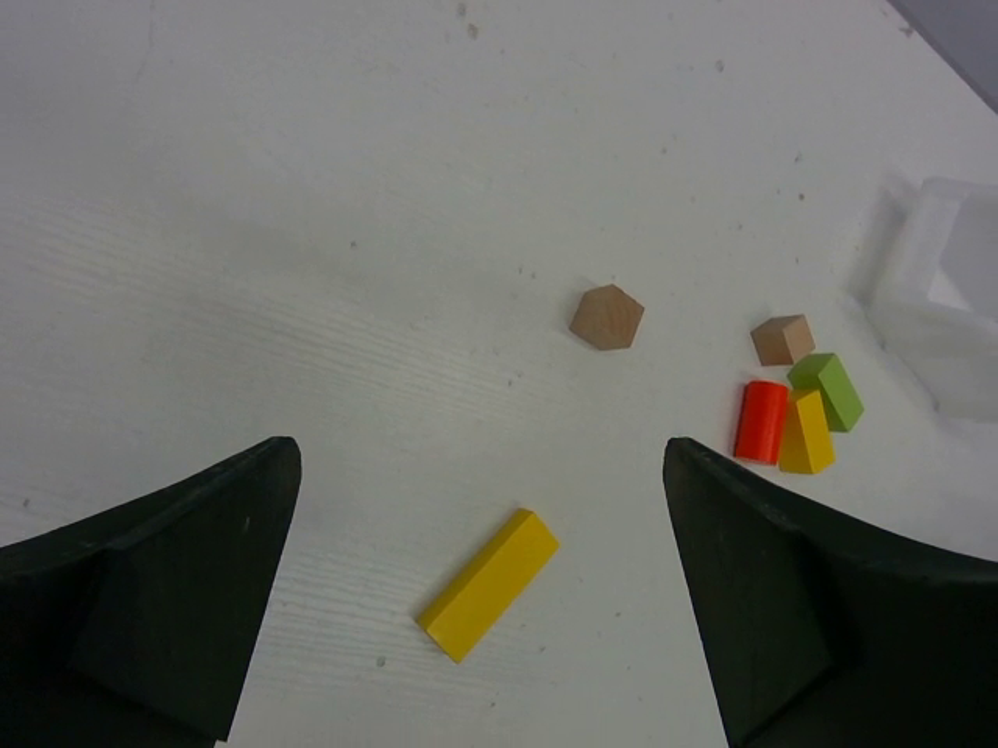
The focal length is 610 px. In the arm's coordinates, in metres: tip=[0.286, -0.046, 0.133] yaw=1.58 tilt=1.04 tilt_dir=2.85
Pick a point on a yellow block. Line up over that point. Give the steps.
Yellow block: at (510, 560)
Where the gripper would land: (345, 467)
Offset right in the image: about 0.080 m
Offset up in the image: about -0.045 m
Image right, in the arm's axes = (cos(yaw), sin(yaw)) = (cos(1.58), sin(1.58)) = (-0.009, 1.000)
Image up, in the arm's axes = (-sin(yaw), cos(yaw)) = (-1.000, -0.009)
Move = offset right * image right + offset up * image up = 0.080 * (-0.009, 1.000) + (-0.045) * (-1.000, -0.009) = (0.044, 0.080) m
Target = tip + move = (0.286, -0.046) + (0.044, 0.080) = (0.330, 0.034) m
Length of the move = sqrt(0.044^2 + 0.080^2) = 0.091 m
Lined up to begin with (within 0.02 m)? 0.091 >= 0.02, so no
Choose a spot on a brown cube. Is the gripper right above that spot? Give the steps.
Brown cube: at (608, 315)
Where the gripper would land: (345, 467)
Offset right in the image: about 0.126 m
Offset up in the image: about 0.077 m
Image right, in the arm's axes = (cos(yaw), sin(yaw)) = (cos(1.58), sin(1.58)) = (-0.009, 1.000)
Image up, in the arm's axes = (-sin(yaw), cos(yaw)) = (-1.000, -0.009)
Move = offset right * image right + offset up * image up = 0.126 * (-0.009, 1.000) + 0.077 * (-1.000, -0.009) = (-0.078, 0.125) m
Target = tip + move = (0.286, -0.046) + (-0.078, 0.125) = (0.208, 0.079) m
Length of the move = sqrt((-0.078)^2 + 0.125^2) = 0.147 m
Lined up (within 0.02 m)? 0.147 >= 0.02, so no
